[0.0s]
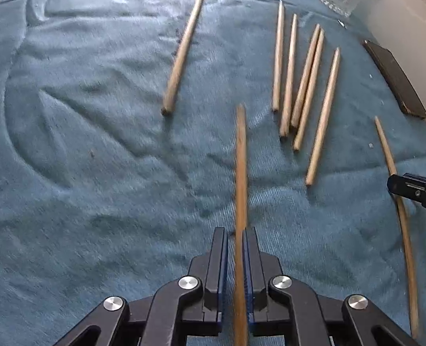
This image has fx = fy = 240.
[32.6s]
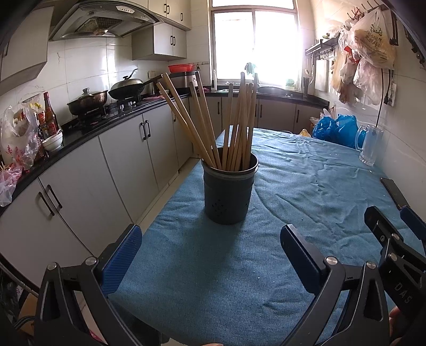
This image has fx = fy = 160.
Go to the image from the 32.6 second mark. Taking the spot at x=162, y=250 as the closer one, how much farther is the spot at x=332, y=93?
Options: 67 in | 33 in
33 in
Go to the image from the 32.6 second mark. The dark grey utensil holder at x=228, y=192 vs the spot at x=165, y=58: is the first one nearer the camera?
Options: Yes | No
Yes
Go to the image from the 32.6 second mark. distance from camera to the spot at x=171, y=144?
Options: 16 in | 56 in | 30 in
56 in
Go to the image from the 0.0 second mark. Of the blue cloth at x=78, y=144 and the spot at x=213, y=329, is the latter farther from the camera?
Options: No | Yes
No
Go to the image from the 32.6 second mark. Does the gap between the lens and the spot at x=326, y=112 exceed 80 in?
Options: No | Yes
No
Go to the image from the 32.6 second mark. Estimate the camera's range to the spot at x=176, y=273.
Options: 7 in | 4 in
7 in
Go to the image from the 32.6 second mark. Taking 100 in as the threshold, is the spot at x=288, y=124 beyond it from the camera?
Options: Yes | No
No
